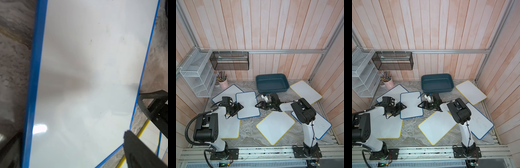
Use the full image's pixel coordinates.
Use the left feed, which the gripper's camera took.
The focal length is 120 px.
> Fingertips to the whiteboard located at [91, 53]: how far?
71 mm.
